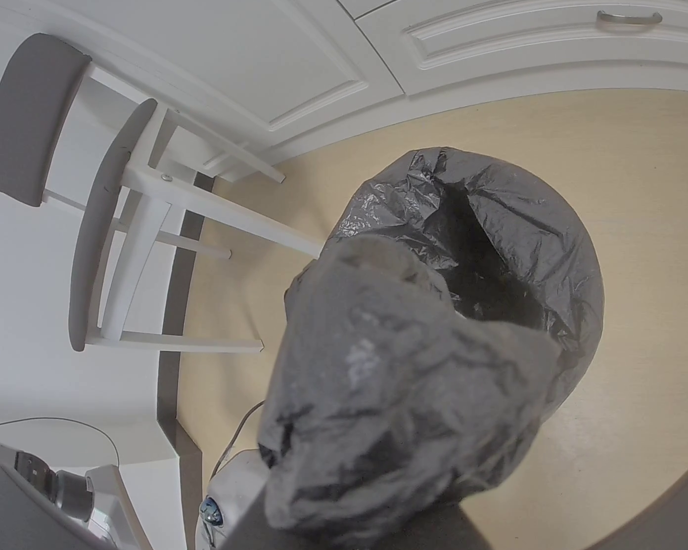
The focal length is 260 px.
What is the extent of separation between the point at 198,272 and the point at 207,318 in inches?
9.33

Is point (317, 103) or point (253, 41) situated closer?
point (253, 41)

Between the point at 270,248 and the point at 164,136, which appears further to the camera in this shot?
the point at 270,248

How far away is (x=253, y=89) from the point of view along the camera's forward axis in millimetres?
446

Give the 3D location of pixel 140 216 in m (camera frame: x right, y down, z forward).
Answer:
(-0.254, -0.070, 0.263)

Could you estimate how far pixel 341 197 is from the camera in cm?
58.6

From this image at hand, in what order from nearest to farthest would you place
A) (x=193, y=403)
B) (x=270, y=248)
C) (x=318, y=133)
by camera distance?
(x=318, y=133)
(x=270, y=248)
(x=193, y=403)

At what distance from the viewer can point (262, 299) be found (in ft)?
2.254

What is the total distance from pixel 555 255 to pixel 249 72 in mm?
564

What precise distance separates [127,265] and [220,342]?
328 millimetres

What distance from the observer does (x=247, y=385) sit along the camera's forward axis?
0.676m

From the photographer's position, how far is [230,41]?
0.319 meters

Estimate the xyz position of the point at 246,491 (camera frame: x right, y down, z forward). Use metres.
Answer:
(-0.120, 0.266, 0.248)

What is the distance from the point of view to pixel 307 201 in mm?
658

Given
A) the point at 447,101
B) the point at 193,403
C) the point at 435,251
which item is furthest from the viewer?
the point at 193,403

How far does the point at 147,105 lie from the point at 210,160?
0.437 metres

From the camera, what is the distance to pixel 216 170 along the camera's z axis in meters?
0.838

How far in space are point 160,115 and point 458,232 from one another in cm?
54.3

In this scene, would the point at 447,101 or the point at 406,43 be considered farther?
the point at 447,101

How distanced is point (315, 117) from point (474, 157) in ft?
1.548

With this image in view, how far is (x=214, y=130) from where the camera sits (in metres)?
0.595

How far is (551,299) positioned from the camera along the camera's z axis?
133mm

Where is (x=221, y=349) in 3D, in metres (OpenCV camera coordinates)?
(-0.289, 0.178, 0.564)
